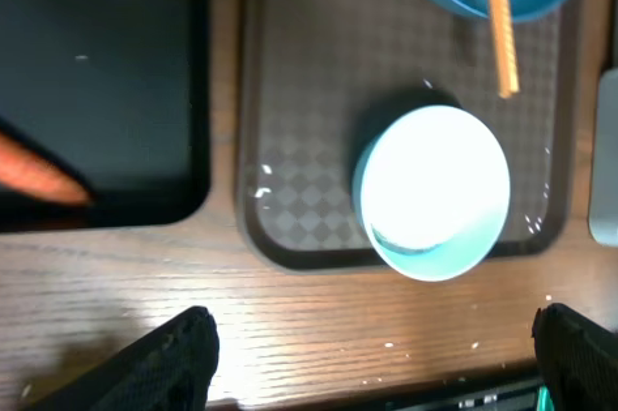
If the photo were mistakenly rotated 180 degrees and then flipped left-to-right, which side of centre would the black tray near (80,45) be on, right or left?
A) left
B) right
A) left
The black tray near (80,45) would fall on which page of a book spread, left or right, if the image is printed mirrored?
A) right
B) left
A) right
